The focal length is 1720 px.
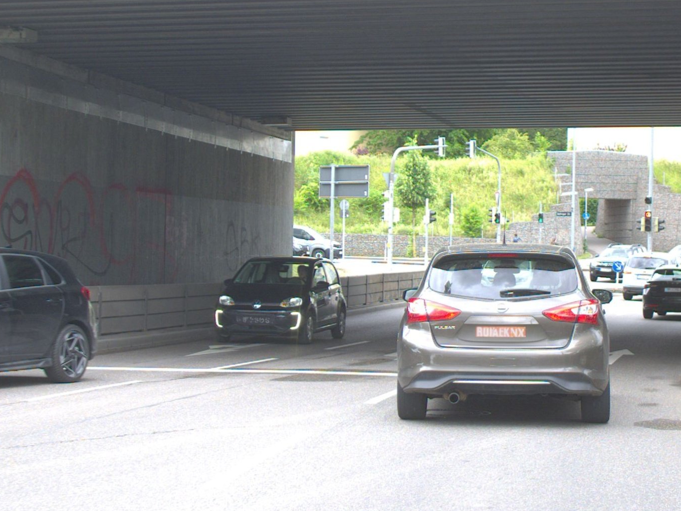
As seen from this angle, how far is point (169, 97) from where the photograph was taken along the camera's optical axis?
119 ft

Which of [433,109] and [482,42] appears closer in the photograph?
[482,42]

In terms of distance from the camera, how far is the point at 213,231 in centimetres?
3912

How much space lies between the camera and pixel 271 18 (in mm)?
25793

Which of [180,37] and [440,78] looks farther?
[440,78]

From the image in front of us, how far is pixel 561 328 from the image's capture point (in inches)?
528

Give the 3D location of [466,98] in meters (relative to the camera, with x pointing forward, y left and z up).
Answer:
(37.07, -2.73, 3.37)

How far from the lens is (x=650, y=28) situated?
26291 mm

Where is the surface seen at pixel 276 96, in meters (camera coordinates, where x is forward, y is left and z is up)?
(36.72, 1.38, 3.38)

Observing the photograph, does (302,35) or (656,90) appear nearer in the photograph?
(302,35)

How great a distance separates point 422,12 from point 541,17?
1824 millimetres

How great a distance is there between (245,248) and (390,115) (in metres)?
4.73

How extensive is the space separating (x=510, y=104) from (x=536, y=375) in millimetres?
25464

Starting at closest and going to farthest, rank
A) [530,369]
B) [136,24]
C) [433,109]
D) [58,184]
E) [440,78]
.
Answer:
[530,369]
[136,24]
[58,184]
[440,78]
[433,109]

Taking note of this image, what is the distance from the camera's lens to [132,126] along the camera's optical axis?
33984 mm

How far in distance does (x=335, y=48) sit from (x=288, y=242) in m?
16.6

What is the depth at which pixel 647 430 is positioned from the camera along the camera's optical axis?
14142mm

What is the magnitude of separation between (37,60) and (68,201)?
2708 mm

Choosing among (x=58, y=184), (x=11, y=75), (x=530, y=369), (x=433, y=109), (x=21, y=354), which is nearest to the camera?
(x=530, y=369)

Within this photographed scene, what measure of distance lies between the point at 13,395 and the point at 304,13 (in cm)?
1001

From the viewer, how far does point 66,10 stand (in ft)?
82.1

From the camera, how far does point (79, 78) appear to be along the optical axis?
104 feet

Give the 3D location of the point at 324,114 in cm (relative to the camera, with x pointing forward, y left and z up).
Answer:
(4085, 37, 333)
